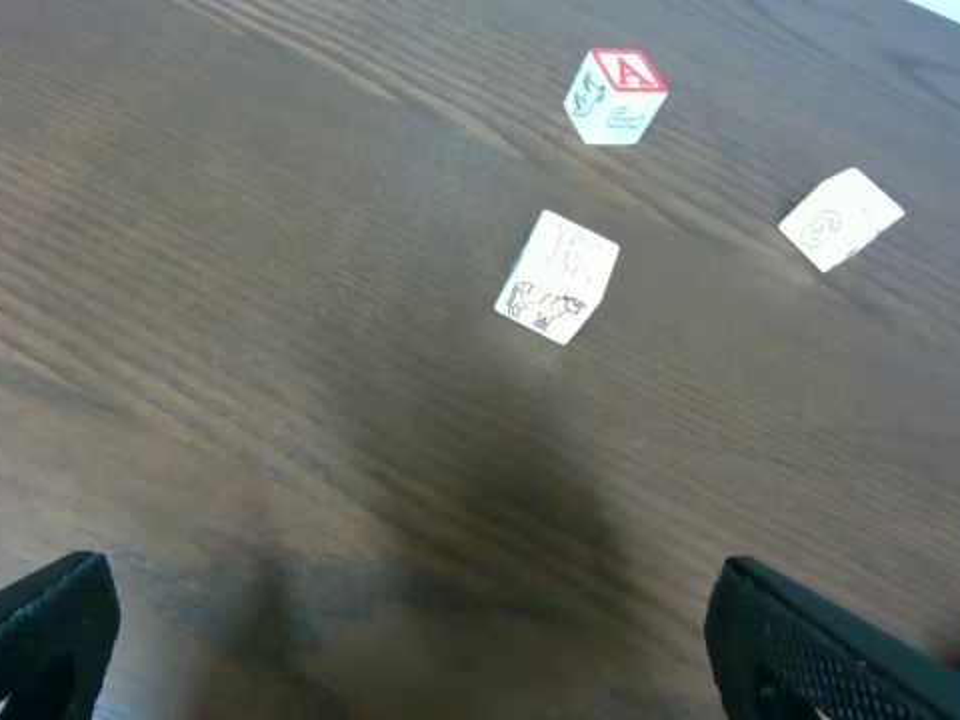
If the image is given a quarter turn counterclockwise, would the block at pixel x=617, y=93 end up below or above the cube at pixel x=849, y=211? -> Below
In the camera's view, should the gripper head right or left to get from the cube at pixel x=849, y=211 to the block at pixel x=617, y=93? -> Left
